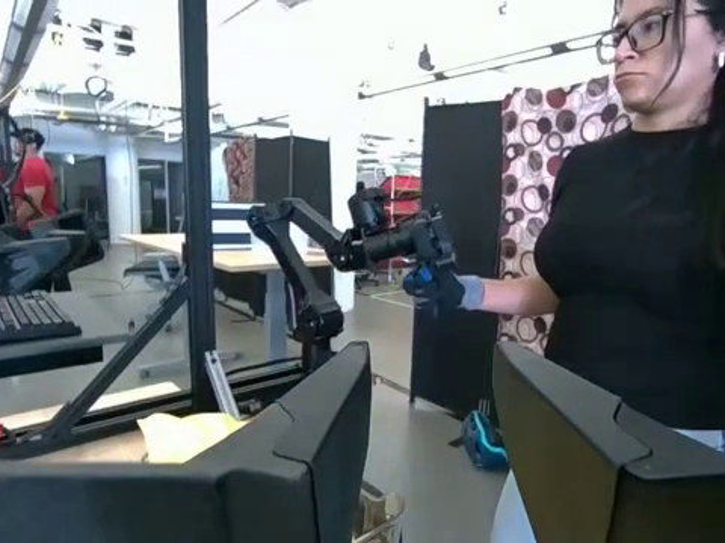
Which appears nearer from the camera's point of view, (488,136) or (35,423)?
(35,423)

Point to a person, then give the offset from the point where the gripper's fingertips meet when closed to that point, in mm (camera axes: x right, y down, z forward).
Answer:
(657, 258), offset (392, -38, 544)

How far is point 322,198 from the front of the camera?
15.001 feet

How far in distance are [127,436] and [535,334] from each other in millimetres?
2026

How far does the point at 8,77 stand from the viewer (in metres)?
4.37

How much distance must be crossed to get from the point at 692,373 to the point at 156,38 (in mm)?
5514

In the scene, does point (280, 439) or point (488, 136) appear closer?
point (280, 439)

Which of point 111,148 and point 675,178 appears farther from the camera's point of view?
point 111,148

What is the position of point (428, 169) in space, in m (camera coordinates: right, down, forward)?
(0.386, -0.593, 2.846)

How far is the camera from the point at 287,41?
5.02 metres

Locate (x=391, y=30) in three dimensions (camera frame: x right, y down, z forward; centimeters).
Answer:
(30.8, -248.4, 504.5)

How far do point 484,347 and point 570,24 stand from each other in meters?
2.61

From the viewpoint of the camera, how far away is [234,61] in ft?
16.38

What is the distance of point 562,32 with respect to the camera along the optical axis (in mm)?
3617

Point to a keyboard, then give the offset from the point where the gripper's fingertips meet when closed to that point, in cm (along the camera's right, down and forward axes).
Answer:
(24, 315), offset (-77.5, 8.1, 102.5)

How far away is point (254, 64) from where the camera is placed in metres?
5.01

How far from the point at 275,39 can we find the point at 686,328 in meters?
5.15

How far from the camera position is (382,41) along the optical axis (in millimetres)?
5131

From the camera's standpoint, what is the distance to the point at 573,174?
0.79 metres
